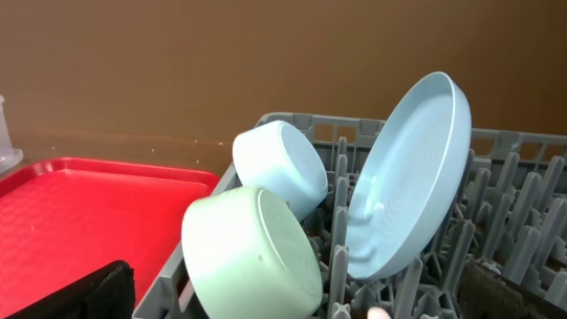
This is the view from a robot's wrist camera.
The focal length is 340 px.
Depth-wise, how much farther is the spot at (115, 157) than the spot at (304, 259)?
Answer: Looks like 13.0 inches.
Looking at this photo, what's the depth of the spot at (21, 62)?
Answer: Around 24.4 inches.
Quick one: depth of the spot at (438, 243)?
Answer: Around 14.2 inches.
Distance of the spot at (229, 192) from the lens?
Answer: It's about 9.6 inches away.
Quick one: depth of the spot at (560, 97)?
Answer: The camera is 21.7 inches from the spot at (560, 97).
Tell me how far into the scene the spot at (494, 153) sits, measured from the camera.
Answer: I'd say 18.0 inches.
